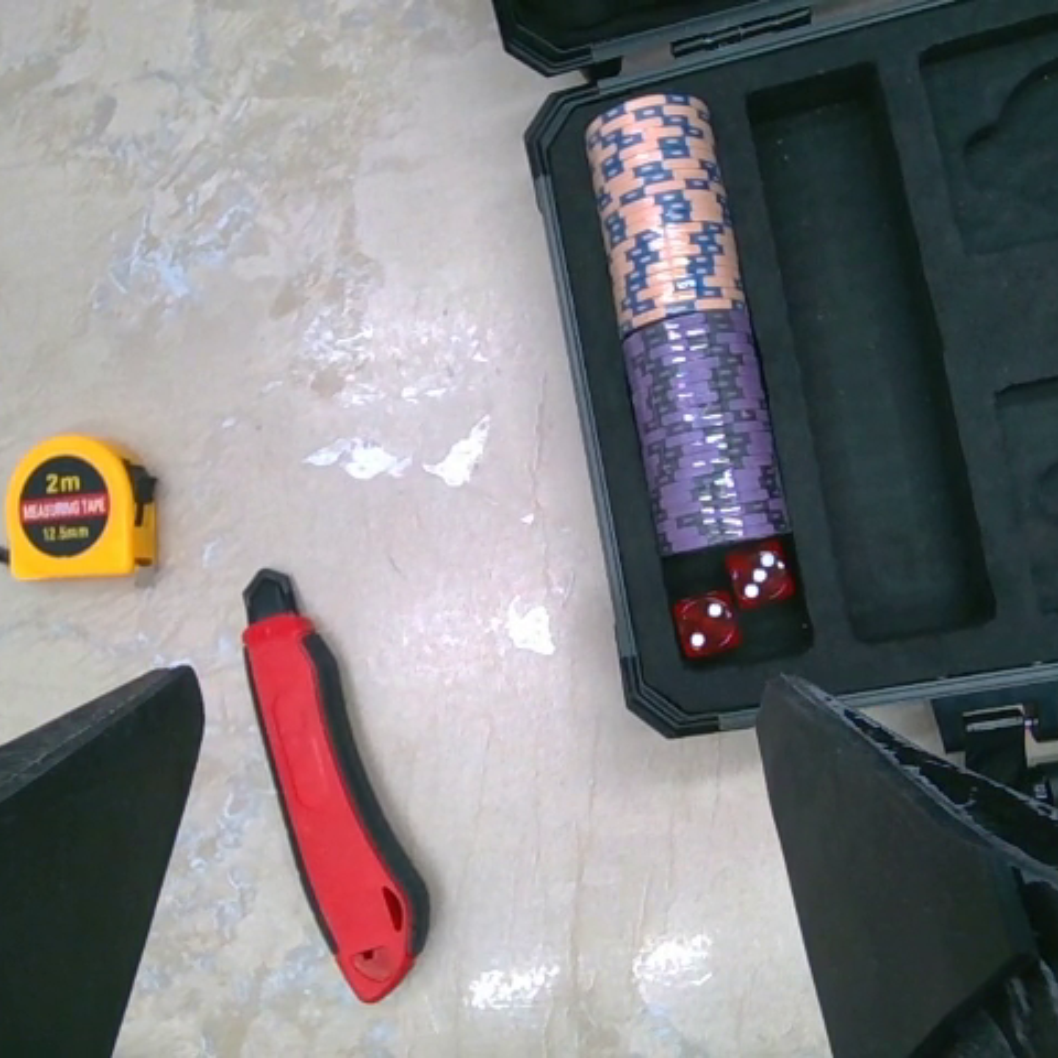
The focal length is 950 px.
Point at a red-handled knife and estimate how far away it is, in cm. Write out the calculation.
Location: (366, 893)
Edges: (246, 590), (401, 979)
Apparent size = √((401 − 246)² + (979 − 590)²) = 419 px
Real size ≈ 15.4 cm
Depth = focal length × real size / apparent size = 950 × 15.4 / 419 = 34.9 cm
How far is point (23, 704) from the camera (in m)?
0.392
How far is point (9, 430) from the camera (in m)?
0.399
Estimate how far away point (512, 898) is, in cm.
35.0
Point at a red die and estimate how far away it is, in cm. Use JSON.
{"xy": [763, 583], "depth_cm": 29.2}
